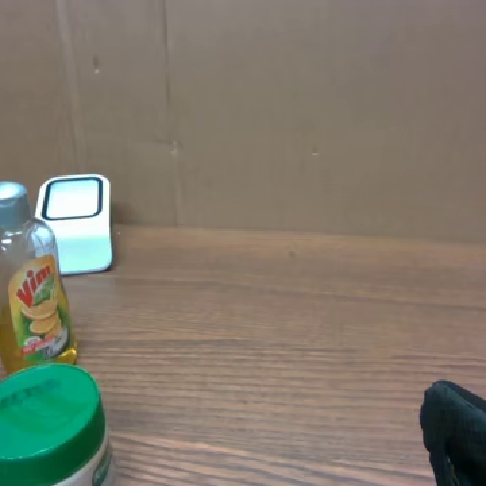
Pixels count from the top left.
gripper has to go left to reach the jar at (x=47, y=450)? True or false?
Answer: true
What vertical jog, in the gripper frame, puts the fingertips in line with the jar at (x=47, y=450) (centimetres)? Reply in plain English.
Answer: The up/down offset of the jar at (x=47, y=450) from the tool axis, in gripper coordinates, is 10.6cm down.
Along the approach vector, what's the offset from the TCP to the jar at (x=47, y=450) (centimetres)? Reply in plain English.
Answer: The along-axis distance from the fingertips to the jar at (x=47, y=450) works out to 7.5cm.
